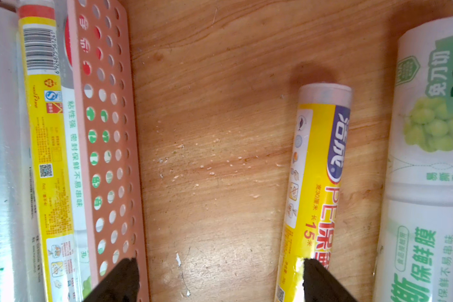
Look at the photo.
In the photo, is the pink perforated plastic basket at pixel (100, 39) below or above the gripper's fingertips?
above
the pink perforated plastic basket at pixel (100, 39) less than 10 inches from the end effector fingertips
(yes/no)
yes
